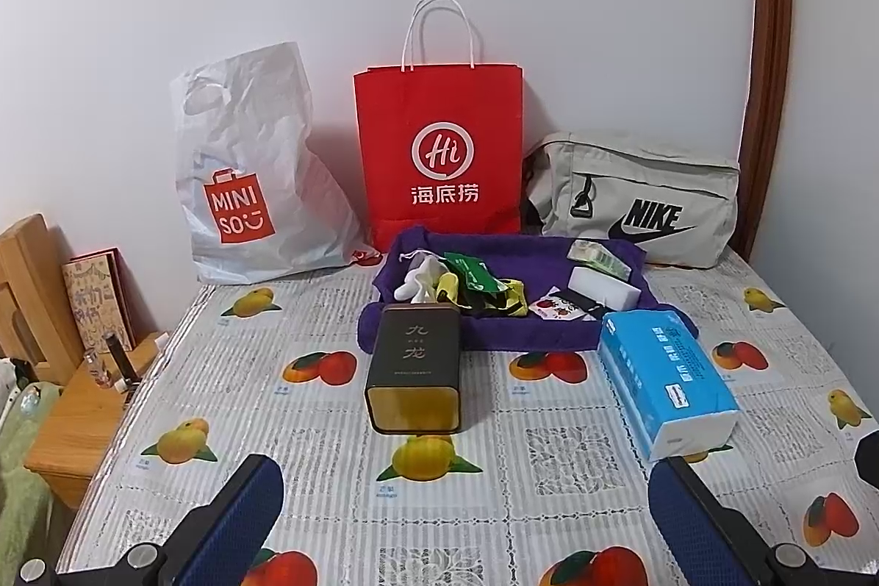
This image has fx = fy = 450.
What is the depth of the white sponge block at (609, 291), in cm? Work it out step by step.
Actual span ≈ 8.9 cm
Opposite edges: (572, 273), (636, 304)
Span in pixels = √((636 − 572)² + (304 − 273)²) = 71 px
Distance from the camera = focal length × actual span ÷ span in pixels = 450 × 8.9 ÷ 71 = 56.4 cm
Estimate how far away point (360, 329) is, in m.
0.483
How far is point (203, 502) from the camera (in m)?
0.328
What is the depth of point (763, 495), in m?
0.329
